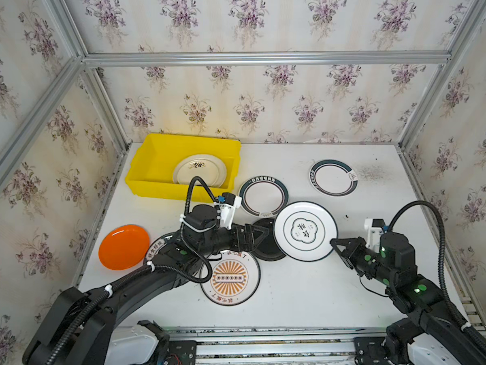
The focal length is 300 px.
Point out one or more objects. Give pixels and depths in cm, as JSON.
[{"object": "small green ringed plate", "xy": [333, 177], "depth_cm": 113.2}]
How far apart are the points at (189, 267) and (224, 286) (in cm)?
27.3
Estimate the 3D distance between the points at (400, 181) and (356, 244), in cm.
53.9
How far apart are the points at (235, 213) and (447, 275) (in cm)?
67.9
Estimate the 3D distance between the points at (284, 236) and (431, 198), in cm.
66.8
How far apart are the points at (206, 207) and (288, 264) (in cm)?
37.0
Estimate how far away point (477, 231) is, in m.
0.915
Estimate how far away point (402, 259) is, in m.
0.601
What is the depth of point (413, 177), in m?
1.188
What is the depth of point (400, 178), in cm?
114.3
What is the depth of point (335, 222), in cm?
83.8
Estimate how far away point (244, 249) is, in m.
0.729
